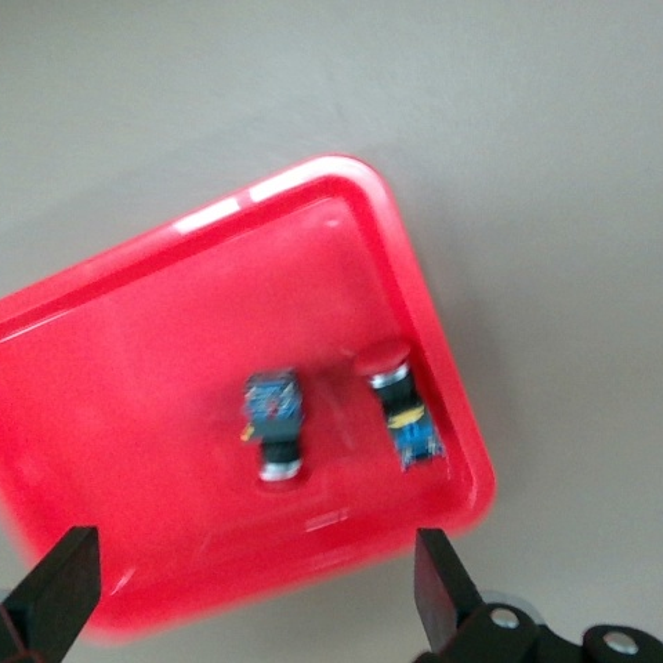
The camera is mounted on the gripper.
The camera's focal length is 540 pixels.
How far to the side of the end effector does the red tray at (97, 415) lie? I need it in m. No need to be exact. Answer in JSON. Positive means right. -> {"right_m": -0.13}
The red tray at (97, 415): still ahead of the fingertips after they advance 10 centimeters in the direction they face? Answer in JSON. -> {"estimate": true}
